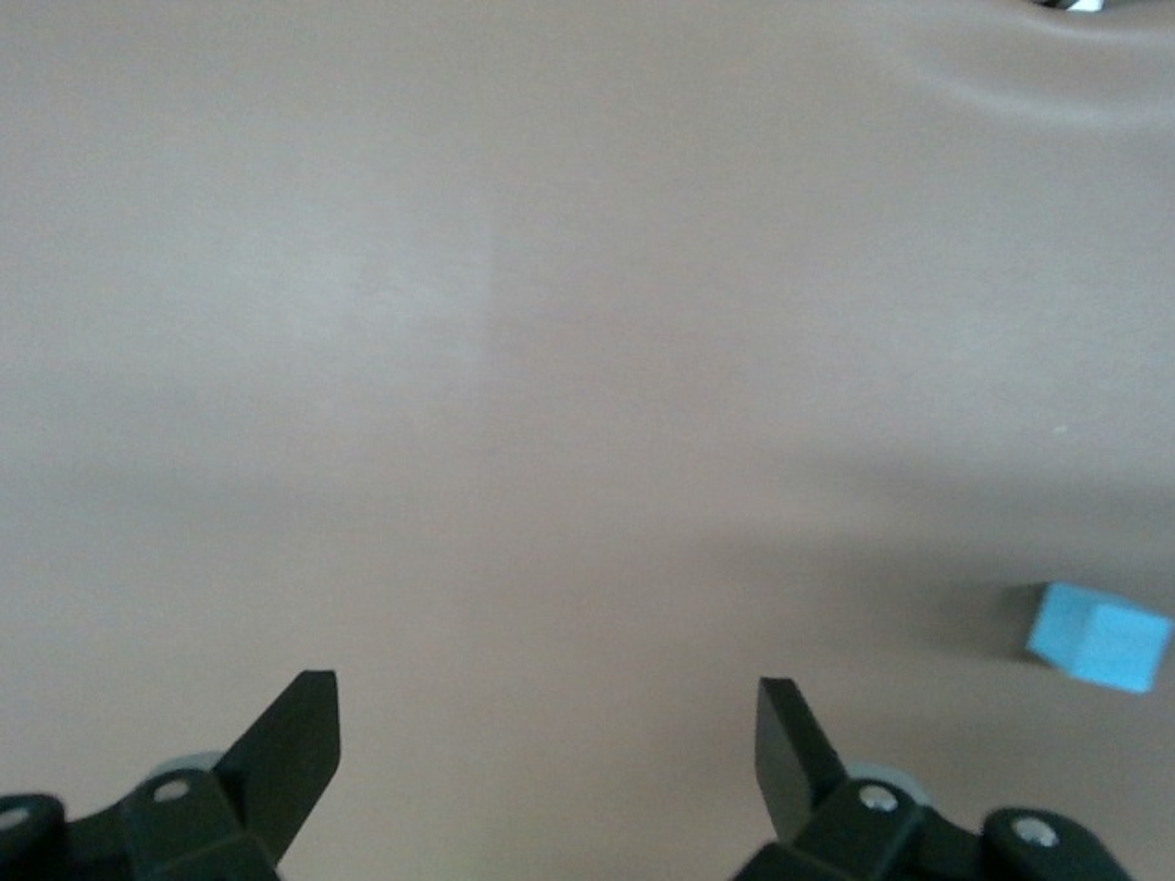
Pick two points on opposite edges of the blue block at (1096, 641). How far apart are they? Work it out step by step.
Real span ~ 7.4 cm
Opposite edges: (1084, 682), (1111, 594)
Span in pixels = sqrt((1111 - 1084)**2 + (682 - 594)**2) = 92 px
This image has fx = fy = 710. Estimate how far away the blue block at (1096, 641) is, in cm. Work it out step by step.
Distance = focal length * real span / span in pixels = 710 * 7.4 / 92 = 57.1 cm
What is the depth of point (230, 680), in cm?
65.6
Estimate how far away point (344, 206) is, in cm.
59.8
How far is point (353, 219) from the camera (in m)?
0.599
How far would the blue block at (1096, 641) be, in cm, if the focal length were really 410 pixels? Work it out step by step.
Distance = focal length * real span / span in pixels = 410 * 7.4 / 92 = 33.0 cm
